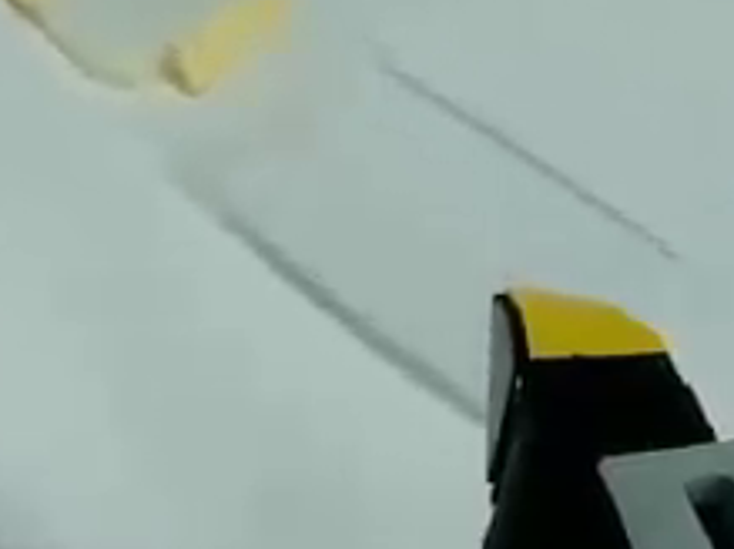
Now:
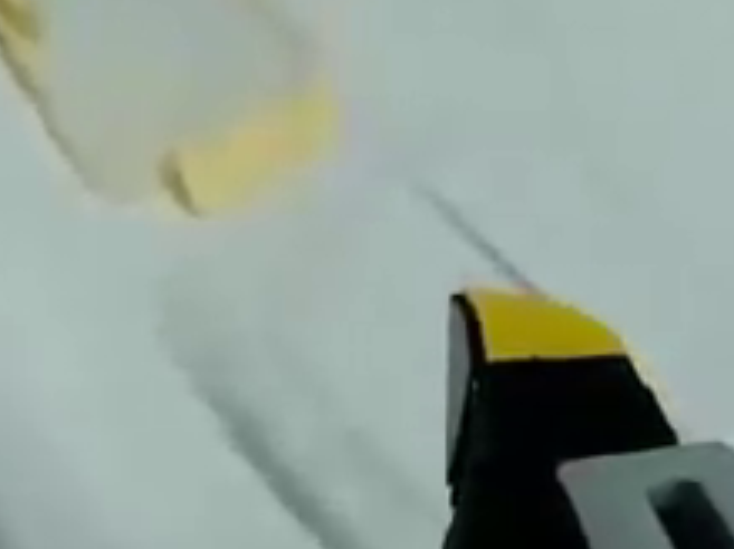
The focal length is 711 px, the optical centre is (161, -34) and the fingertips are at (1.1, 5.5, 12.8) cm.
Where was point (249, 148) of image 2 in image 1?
[224, 37]
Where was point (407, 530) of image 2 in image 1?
[427, 324]
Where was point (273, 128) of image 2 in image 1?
[242, 20]
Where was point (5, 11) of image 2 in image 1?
out of view
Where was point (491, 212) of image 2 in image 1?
[443, 75]
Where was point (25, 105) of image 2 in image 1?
[28, 28]
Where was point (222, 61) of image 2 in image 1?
out of view
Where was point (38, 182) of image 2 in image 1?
[46, 87]
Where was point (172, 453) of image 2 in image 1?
[210, 275]
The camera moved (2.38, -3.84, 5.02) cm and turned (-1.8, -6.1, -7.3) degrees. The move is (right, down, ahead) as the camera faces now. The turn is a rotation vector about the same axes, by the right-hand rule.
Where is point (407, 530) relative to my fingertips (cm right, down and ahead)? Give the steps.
In image 1: (427, 324)
Lens distortion: too large to triangulate
Depth by eye: about 14.3 cm
Right of the camera: about 6.9 cm
Down from the camera: about 15.8 cm
Offset = (right, down, depth) - fingertips = (6.9, 15.8, 14.3) - (1.1, 5.5, 12.8) = (5.8, 10.3, 1.5) cm
If I closed now, would that point be between the fingertips? no
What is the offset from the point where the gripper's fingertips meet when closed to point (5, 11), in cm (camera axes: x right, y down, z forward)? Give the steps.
In image 1: out of view, so can't triangulate
Depth by eye: about 26.4 cm
Right of the camera = (x - centre x) * depth / focal length = (5 - 161) * 26.4 / 711 = -5.8 cm
Down from the camera = (y - centre y) * depth / focal length = (11 - (-34)) * 26.4 / 711 = 1.7 cm
Offset = (right, down, depth) - fingertips = (-5.8, 1.7, 26.4) - (1.1, 5.5, 12.8) = (-6.9, -3.8, 13.6) cm
If I closed now, would that point be between the fingertips? no
